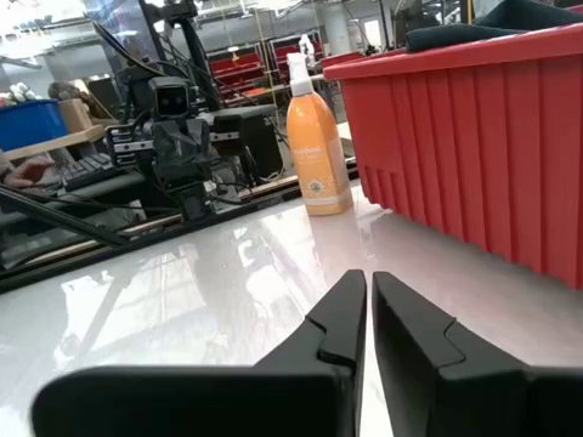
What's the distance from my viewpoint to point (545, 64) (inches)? 10.1
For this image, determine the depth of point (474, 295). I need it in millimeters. 337
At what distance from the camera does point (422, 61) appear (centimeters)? 36.0
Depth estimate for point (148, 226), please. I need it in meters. 0.688
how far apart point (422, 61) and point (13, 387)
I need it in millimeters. 497
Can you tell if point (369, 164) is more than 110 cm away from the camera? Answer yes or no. No
